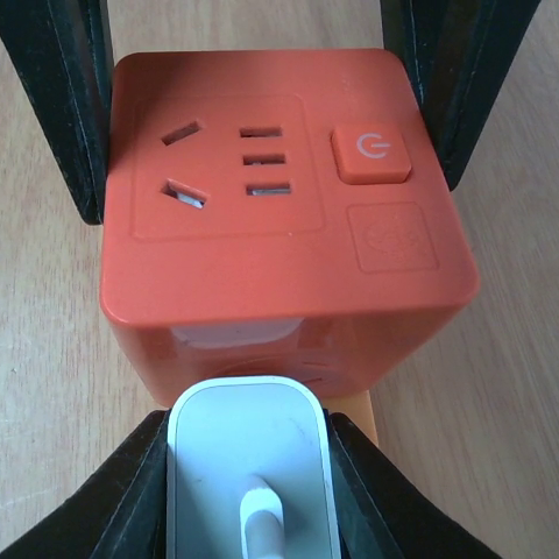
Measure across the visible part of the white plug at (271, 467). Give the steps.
True size ~ 2.7 cm
Endpoints: (168, 467), (330, 467)
Size in pixels = 330 - 168 = 162 px
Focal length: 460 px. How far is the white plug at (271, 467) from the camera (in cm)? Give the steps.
Distance = focal length * true size / size in pixels = 460 * 2.7 / 162 = 7.7 cm
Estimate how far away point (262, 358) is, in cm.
8.2
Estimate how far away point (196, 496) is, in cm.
7.5
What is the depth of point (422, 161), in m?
0.079
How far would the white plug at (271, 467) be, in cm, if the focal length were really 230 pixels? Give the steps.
Distance = focal length * true size / size in pixels = 230 * 2.7 / 162 = 3.8 cm
